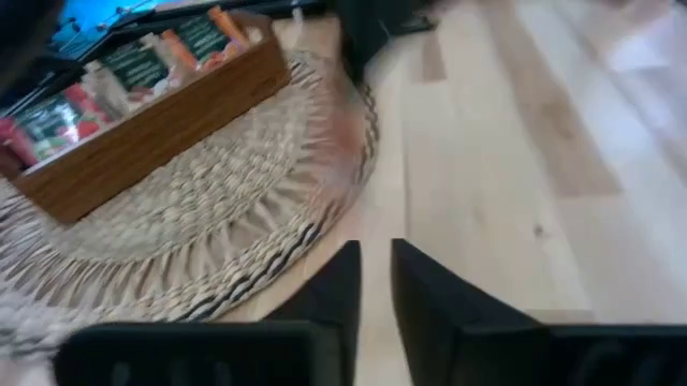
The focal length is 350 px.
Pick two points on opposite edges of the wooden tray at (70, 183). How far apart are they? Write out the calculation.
Physical span ≈ 23.6 cm
Edge pixels: (44, 211), (274, 36)
Span in pixels = sqrt((274 - 44)^2 + (211 - 36)^2) = 289 px
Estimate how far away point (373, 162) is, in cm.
26.4
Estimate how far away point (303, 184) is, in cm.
25.8
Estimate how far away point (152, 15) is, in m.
0.572
